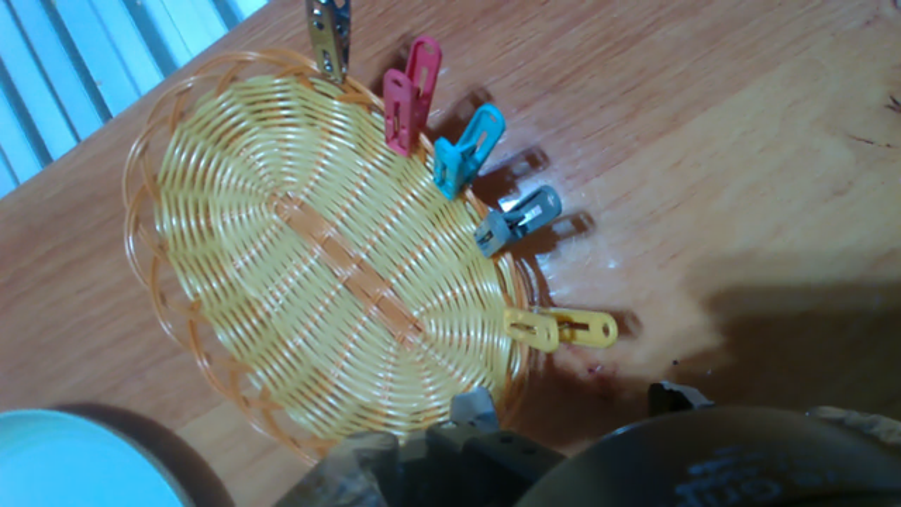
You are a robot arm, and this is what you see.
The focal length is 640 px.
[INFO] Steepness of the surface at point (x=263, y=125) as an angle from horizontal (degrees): 31
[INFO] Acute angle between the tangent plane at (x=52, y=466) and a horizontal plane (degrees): 4
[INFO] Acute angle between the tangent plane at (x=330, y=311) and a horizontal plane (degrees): 5
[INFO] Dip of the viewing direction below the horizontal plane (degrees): 77
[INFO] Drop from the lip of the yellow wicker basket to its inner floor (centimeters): 3
